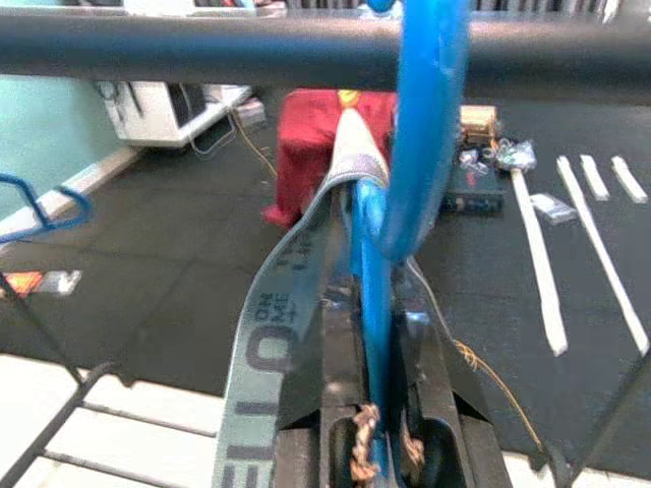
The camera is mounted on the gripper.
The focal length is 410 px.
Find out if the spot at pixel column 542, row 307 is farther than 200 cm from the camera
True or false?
False
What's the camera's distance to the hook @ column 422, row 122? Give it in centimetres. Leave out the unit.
5.7
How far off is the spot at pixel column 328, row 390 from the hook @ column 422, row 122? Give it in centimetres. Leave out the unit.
4.3
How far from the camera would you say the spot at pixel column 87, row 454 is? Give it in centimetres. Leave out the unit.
91.1
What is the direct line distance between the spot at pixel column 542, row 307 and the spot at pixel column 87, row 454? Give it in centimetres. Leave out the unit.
119.0
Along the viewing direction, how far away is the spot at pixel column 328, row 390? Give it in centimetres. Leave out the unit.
6.4
